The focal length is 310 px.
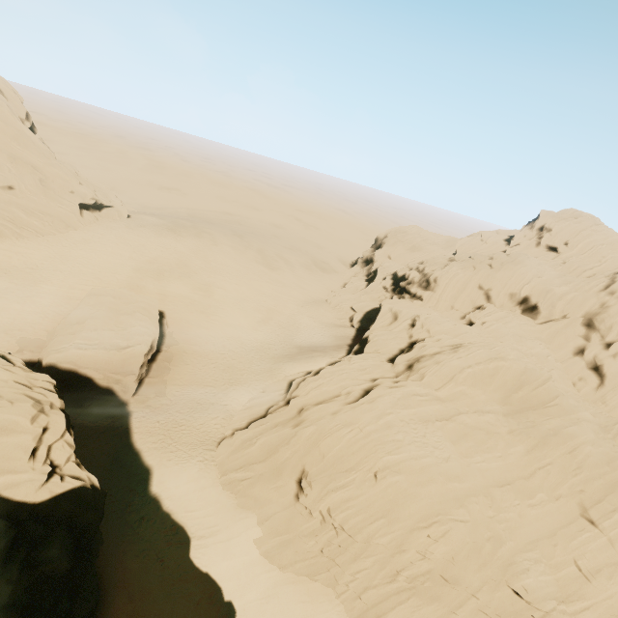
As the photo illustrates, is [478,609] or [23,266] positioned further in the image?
[23,266]

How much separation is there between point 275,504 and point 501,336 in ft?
90.2

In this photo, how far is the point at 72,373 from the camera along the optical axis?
25062mm

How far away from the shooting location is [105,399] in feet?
86.4

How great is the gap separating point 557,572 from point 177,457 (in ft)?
90.9

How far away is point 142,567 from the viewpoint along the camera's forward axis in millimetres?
18266

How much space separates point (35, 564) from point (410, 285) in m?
45.8

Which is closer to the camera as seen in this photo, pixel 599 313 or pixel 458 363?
pixel 458 363

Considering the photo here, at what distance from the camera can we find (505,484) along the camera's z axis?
21.5 metres

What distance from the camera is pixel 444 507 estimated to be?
60.2 ft

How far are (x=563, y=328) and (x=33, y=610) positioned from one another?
46.2 metres

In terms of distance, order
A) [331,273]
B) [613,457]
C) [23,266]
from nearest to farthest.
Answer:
[613,457]
[23,266]
[331,273]

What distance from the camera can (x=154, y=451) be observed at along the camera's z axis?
23.9 meters

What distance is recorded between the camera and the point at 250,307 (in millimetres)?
43625

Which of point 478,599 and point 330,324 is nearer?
point 478,599

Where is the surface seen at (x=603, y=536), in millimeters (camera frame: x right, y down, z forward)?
(20034, 15443, 20984)

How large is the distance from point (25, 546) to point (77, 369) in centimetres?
1605

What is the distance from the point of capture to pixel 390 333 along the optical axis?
35656 millimetres

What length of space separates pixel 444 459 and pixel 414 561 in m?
6.41

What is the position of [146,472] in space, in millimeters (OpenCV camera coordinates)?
(-11946, 12017, 22688)

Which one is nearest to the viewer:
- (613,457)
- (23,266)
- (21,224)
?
(613,457)

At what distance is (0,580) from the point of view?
1093 cm

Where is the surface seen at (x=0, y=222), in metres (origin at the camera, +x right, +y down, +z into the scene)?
(-34.32, -9.61, 34.38)
